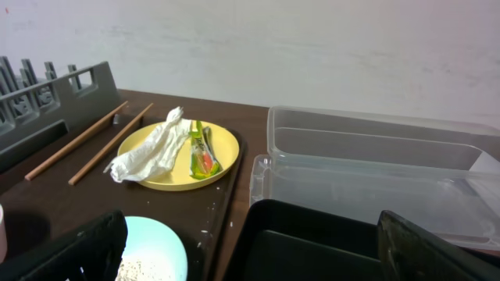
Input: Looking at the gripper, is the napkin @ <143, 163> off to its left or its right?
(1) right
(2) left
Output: 2
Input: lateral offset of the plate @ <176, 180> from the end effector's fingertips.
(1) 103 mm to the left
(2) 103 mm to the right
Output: 1
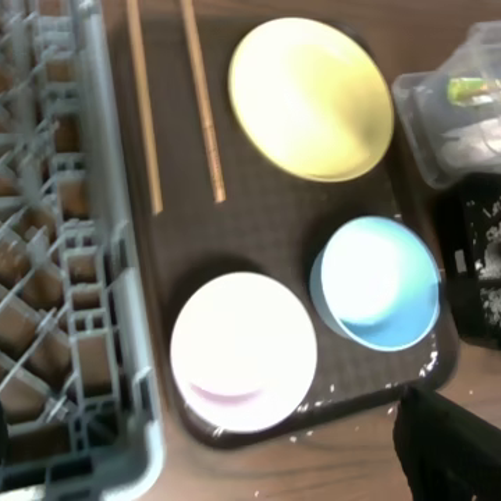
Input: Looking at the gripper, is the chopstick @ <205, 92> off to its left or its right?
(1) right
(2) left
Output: 1
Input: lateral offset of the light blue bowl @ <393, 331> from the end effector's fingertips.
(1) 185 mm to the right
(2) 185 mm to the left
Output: 1
